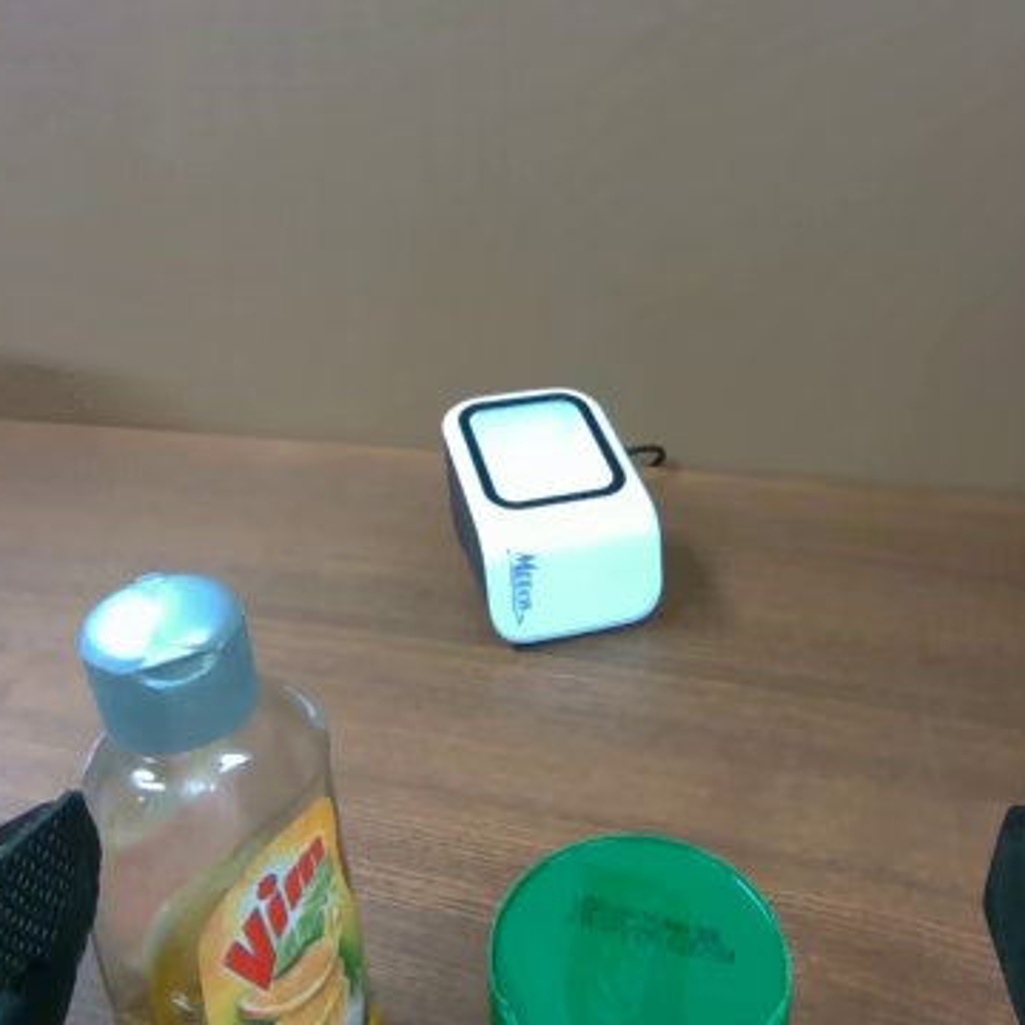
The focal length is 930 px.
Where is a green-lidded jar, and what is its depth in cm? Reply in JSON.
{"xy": [639, 941], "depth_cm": 20.3}
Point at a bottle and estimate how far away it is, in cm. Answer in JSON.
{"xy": [226, 935], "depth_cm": 19.2}
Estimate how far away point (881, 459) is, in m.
0.603
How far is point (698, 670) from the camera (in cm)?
43.1
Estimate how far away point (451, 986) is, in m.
0.286
